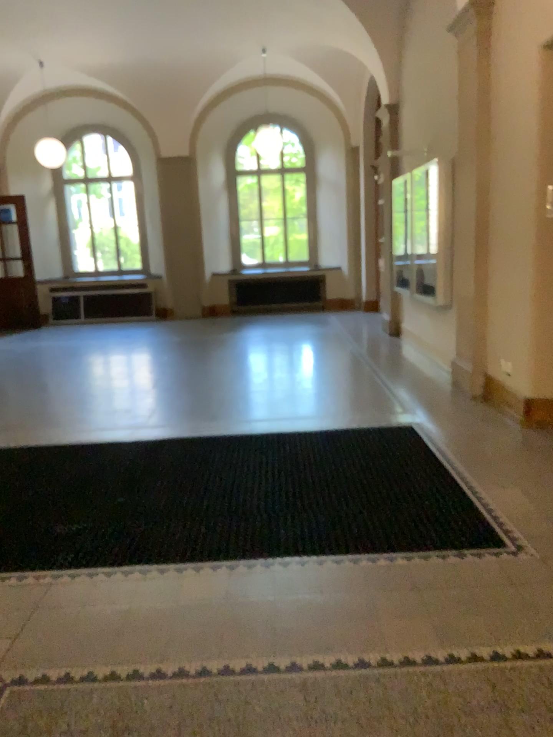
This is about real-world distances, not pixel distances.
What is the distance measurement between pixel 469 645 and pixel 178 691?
3.37ft

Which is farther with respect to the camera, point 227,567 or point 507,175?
point 507,175

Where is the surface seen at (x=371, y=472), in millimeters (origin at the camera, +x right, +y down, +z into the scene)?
(609, 707, 3932)

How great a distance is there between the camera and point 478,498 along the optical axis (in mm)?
3426

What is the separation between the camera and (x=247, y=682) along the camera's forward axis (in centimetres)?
208

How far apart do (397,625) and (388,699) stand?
1.28 feet

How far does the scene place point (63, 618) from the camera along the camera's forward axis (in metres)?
2.49

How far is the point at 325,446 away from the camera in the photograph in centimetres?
452

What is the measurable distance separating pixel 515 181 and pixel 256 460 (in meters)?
2.78

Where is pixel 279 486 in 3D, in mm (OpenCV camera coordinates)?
(25, 770, 3791)

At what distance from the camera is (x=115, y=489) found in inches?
152

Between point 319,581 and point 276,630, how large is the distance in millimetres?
395

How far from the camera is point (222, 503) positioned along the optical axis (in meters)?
3.57

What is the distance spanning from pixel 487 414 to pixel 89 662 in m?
3.67

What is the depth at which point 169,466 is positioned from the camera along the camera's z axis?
167 inches

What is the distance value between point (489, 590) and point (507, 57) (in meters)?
3.97

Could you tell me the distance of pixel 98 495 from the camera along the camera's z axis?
3.78 meters

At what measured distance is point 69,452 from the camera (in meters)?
4.59

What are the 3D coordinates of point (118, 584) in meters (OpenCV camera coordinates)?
(-0.69, 0.99, 2.74)
